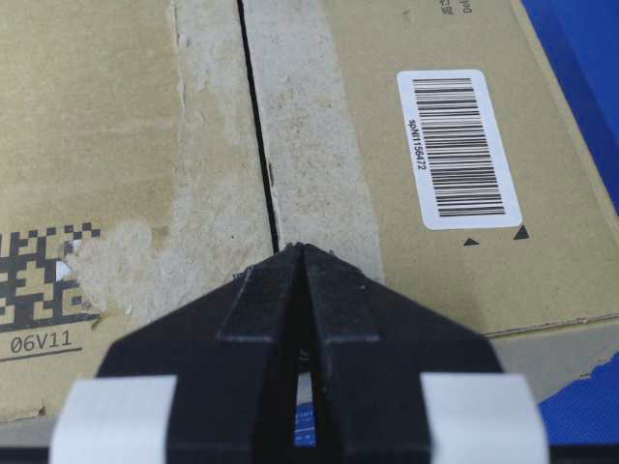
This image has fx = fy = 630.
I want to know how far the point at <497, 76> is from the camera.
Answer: 19.0cm
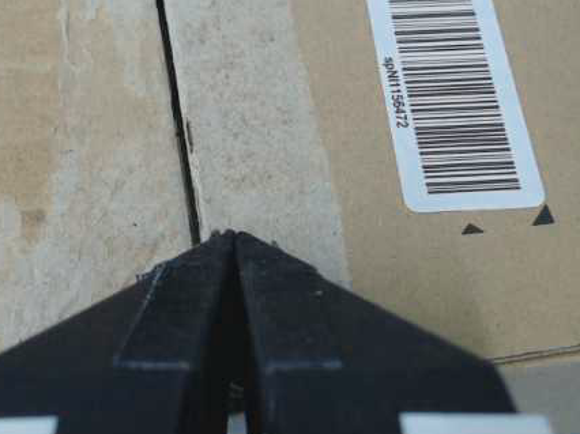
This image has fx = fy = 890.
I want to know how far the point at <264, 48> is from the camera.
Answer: 18.1cm
